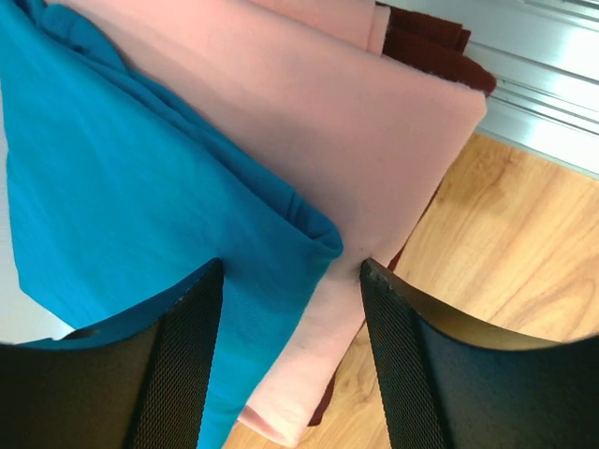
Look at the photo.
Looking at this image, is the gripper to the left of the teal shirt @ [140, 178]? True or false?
false
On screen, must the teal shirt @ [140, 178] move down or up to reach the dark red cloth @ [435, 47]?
up
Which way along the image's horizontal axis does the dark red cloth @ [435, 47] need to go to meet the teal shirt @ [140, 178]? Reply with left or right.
left
